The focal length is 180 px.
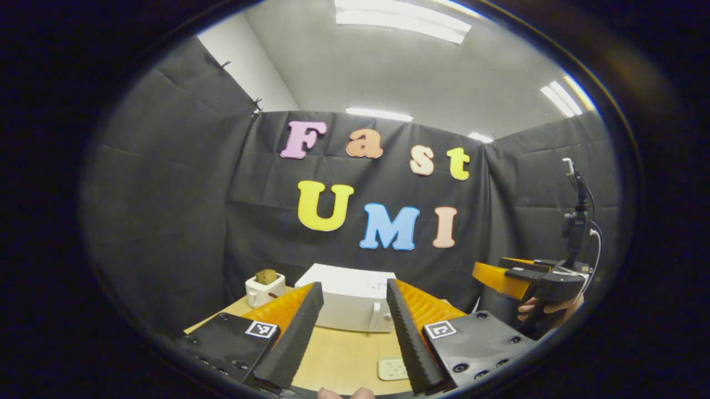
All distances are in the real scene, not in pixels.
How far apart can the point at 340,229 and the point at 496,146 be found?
4.743 ft

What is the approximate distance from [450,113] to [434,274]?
9.631 feet

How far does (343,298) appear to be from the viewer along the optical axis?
0.594m

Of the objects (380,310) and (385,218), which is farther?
(385,218)

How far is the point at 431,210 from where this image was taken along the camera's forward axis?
1.166 meters

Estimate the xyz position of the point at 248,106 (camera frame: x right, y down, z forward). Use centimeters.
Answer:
(-87.1, -90.7, 102.6)

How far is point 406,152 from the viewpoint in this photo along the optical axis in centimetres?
118.6

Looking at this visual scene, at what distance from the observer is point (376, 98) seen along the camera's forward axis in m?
2.403

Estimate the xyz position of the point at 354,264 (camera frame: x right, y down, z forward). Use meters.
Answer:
(-0.013, 0.440, 1.096)

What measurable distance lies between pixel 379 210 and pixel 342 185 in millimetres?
299

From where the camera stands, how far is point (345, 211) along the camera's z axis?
3.658ft

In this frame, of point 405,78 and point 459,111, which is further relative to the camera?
point 459,111

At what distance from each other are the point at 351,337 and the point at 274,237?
0.806 metres

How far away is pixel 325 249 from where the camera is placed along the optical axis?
1.081 m

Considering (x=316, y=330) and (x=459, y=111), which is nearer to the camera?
(x=316, y=330)

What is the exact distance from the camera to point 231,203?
39.05 inches

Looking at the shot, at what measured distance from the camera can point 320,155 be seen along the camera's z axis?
1139 mm

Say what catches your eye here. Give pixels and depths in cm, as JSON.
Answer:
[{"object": "white box-shaped microwave oven", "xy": [350, 302], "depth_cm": 59.3}]
